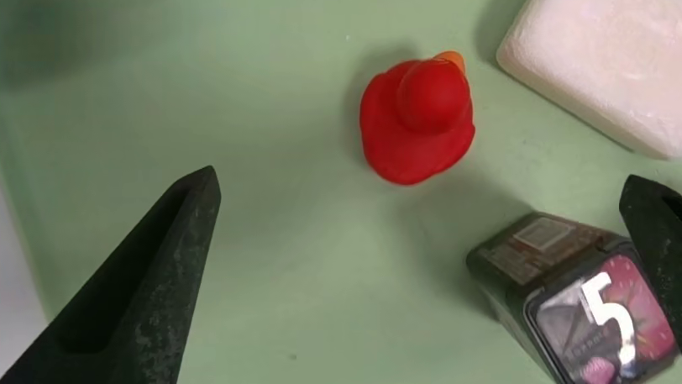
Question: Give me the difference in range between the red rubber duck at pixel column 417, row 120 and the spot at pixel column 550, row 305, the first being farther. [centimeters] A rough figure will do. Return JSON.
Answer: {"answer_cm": 4}

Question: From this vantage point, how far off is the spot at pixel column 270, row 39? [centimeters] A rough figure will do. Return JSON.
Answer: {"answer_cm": 23}

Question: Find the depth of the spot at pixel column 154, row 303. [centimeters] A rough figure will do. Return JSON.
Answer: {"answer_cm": 8}

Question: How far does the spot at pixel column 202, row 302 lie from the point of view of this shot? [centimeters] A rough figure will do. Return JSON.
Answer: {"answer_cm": 24}

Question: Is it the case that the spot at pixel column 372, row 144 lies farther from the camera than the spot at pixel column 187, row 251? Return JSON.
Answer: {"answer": true}

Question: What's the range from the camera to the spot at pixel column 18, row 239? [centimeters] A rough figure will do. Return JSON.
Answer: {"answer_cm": 23}

